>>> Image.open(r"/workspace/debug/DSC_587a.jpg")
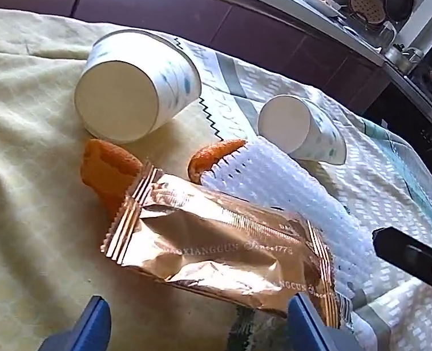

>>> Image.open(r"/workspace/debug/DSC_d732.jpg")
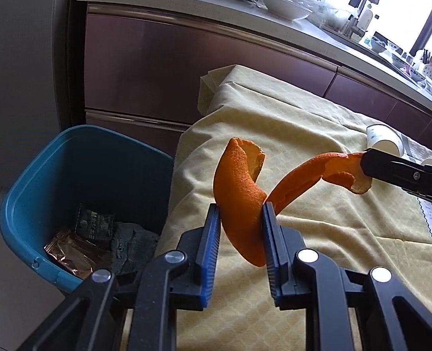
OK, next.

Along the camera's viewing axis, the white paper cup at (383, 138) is 309 mm out.
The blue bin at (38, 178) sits 241 mm from the camera.
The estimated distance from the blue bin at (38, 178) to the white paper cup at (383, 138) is 483 mm.
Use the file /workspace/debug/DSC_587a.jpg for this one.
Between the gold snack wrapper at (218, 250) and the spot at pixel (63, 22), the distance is 260 mm.
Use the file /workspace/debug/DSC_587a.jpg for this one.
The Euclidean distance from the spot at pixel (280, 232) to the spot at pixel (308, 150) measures 147 mm.
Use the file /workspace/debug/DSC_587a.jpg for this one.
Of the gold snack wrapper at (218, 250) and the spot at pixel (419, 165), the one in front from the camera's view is the gold snack wrapper at (218, 250).
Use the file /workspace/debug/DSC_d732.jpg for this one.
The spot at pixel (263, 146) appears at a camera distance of 281 mm.
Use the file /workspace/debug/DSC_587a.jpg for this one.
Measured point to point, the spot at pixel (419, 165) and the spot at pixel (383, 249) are 554 mm apart.
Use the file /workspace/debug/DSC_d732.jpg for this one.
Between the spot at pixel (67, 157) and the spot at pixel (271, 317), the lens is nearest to the spot at pixel (271, 317).
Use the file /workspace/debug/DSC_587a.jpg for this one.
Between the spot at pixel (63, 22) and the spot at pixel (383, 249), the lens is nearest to the spot at pixel (383, 249).
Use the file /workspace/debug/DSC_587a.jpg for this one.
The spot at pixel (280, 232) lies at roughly 162 mm from the camera.
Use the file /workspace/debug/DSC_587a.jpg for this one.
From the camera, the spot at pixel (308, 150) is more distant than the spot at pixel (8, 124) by 133 mm.
